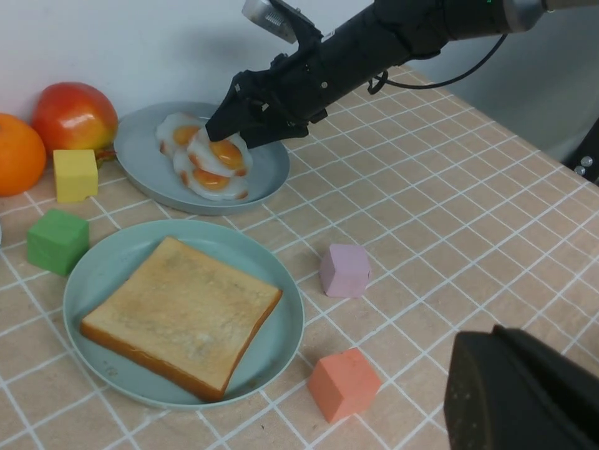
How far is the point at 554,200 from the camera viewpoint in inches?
28.92

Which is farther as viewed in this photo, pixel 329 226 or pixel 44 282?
pixel 329 226

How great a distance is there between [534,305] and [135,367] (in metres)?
0.391

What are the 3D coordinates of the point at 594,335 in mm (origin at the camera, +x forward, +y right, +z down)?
(560, 283, 106)

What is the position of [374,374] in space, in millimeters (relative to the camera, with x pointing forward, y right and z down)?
(408, 54, 107)

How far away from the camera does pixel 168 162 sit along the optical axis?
1.894 feet

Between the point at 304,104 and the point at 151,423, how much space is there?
0.305 m

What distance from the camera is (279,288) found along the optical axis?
1.570 feet

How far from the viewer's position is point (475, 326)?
0.528 meters

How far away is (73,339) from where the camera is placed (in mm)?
383

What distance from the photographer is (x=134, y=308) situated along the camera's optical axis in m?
0.407

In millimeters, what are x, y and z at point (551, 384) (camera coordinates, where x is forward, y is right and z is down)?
(93, 41, 26)

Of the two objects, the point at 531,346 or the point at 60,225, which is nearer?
the point at 531,346

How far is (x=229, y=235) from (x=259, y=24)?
8.03 inches

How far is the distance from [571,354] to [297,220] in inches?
11.13

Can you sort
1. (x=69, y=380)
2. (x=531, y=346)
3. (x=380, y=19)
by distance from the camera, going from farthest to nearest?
(x=380, y=19), (x=69, y=380), (x=531, y=346)

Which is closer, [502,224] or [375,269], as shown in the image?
[375,269]

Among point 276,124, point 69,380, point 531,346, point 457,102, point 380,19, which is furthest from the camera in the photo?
point 457,102

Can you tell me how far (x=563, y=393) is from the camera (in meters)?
0.091

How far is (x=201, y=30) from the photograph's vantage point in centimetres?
61.7

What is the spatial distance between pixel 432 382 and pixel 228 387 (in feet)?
0.560

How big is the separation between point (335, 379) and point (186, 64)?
40.1 cm

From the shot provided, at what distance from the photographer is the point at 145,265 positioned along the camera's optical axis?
442 millimetres
